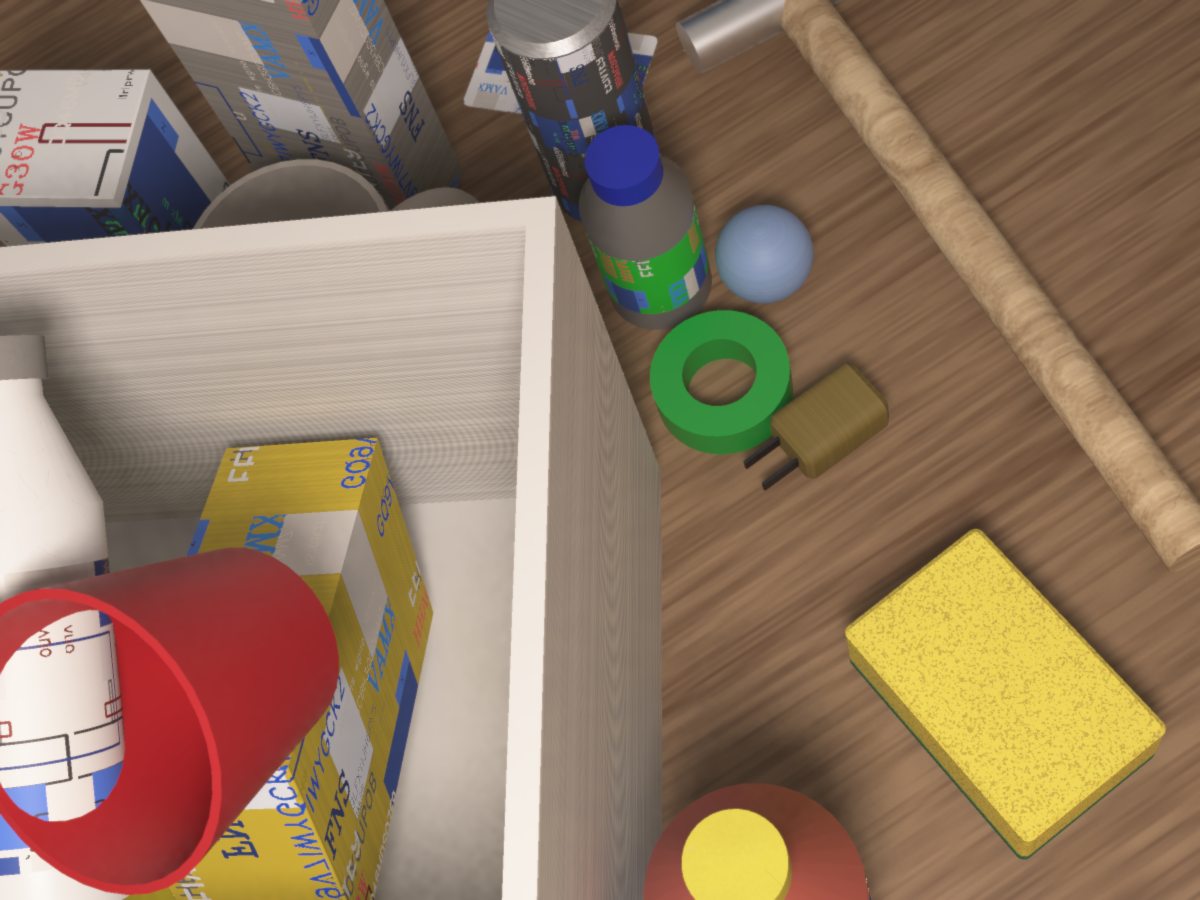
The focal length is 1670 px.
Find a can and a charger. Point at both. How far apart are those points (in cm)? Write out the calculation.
Can: at (568, 80), depth ≈ 67.2 cm
Charger: at (825, 424), depth ≈ 68.9 cm
Gap in the image plane ≈ 17.4 cm
Depth gap = 68.9 - 67.2 = 1.7 cm
Straight-line distance = √(gap in the image plane² + depth gap²) = √(17.4² + 1.7²) = 17.5 cm
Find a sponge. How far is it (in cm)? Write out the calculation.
Pixel: (1003, 693)
Opposite edges: (909, 579), (1099, 800)
Apparent size = √((1099 - 909)² + (800 - 579)²) = 291 px
Physical size ≈ 10.5 cm
Depth = focal length × physical size / apparent size = 1670 × 10.5 / 291 = 60.3 cm
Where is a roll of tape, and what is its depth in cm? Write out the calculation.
Pixel: (705, 348)
Opposite edges: (704, 313), (739, 451)
Apparent size = √((739 - 704)² + (451 - 313)²) = 142 px
Physical size ≈ 6.3 cm
Depth = focal length × physical size / apparent size = 1670 × 6.3 / 142 = 74.1 cm
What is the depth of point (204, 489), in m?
0.720
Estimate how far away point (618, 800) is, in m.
0.564
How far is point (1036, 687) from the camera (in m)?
0.615
